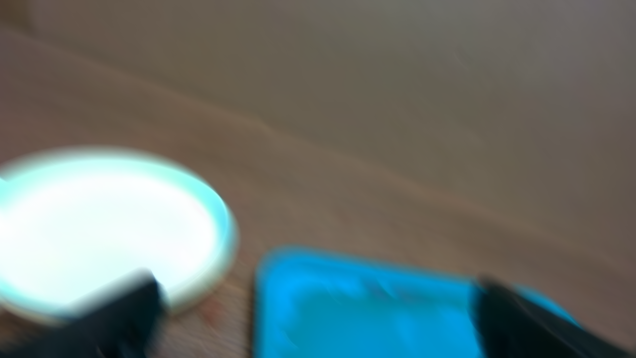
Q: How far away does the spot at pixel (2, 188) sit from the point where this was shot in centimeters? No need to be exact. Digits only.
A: 25
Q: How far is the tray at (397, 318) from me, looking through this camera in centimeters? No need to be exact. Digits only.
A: 32
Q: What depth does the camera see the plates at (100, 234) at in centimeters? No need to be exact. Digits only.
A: 27
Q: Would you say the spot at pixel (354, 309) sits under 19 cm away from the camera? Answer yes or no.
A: No
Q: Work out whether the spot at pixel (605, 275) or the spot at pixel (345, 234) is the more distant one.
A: spot at pixel (605, 275)
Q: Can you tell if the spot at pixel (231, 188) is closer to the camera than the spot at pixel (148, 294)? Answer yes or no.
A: No
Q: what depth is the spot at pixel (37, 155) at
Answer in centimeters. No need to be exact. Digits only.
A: 32
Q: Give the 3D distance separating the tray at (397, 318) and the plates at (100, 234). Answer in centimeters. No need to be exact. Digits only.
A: 29
